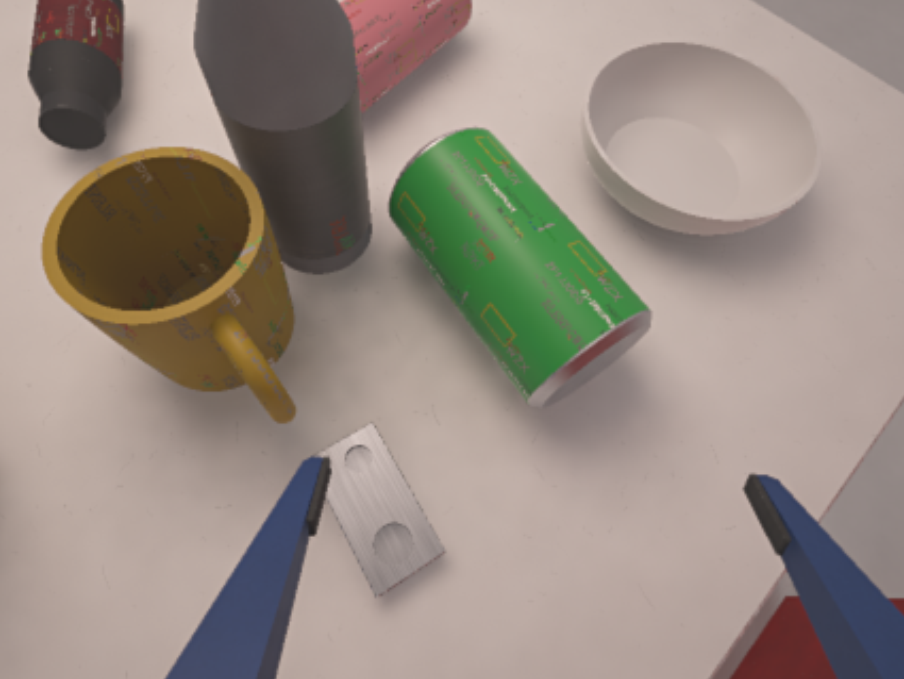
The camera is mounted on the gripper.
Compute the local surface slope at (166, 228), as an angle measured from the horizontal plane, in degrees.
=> 88
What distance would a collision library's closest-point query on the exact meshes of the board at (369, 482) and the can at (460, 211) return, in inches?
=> 2.4
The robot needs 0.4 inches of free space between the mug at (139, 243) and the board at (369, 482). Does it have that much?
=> yes
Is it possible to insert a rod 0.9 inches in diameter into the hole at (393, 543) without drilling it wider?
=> no
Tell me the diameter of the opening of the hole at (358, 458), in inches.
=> 0.5
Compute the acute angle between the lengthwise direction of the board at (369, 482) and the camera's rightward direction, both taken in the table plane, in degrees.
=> 58
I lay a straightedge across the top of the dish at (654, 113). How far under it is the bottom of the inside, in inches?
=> 1.5
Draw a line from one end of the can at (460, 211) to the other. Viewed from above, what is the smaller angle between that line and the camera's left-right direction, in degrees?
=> 56
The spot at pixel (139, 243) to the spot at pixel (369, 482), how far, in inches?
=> 5.7
